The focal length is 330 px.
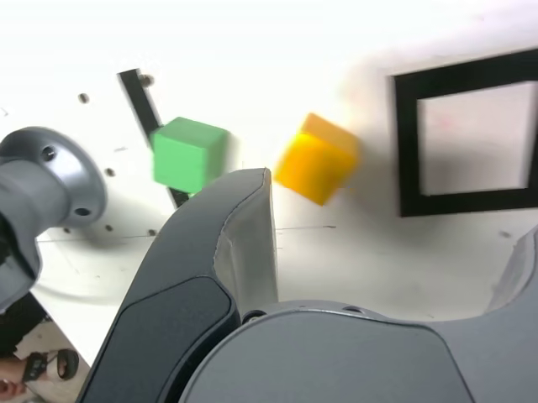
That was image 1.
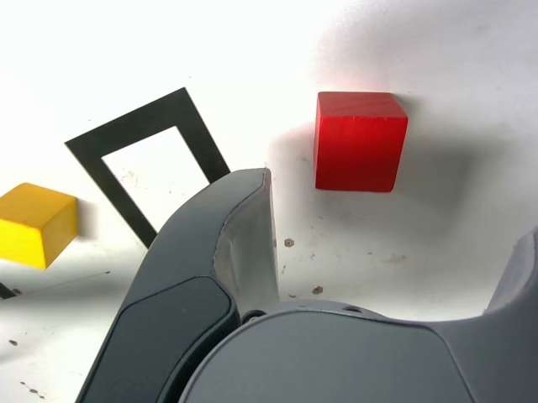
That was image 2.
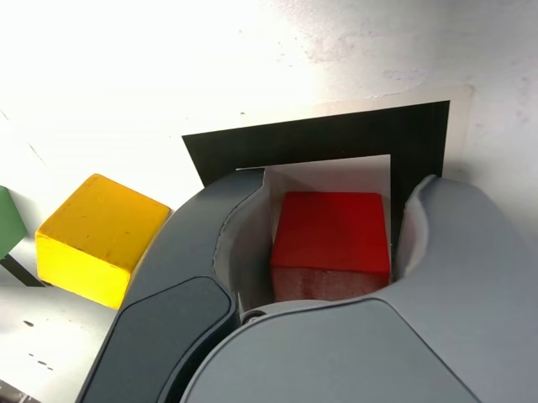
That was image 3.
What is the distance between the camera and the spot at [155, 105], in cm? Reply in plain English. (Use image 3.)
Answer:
The camera sees the spot at [155, 105] at a depth of 13cm.
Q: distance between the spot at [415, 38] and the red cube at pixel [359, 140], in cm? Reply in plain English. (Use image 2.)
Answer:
The real-world distance between the spot at [415, 38] and the red cube at pixel [359, 140] is approximately 6cm.
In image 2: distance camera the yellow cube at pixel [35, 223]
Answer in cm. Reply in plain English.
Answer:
The distance from the camera to the yellow cube at pixel [35, 223] comes out to 21cm.
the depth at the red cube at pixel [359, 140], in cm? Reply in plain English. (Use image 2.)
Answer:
The red cube at pixel [359, 140] appears at a camera distance of 16cm.
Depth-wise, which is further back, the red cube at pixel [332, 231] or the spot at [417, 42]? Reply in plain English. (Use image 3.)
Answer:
Of the pair the red cube at pixel [332, 231] and the spot at [417, 42], the one farther out is the red cube at pixel [332, 231].
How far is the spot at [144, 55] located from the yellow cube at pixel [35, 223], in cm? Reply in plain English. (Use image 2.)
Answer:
Measured in 3D, the distance from the spot at [144, 55] to the yellow cube at pixel [35, 223] is 13cm.
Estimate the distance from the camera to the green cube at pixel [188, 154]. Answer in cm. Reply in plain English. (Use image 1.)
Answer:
From the lens, the green cube at pixel [188, 154] is about 22cm away.
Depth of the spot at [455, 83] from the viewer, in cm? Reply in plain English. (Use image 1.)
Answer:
The spot at [455, 83] appears at a camera distance of 20cm.
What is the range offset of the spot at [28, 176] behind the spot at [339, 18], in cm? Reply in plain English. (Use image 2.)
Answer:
The distance from the camera to the spot at [28, 176] minus the distance to the spot at [339, 18] comes out to 7cm.
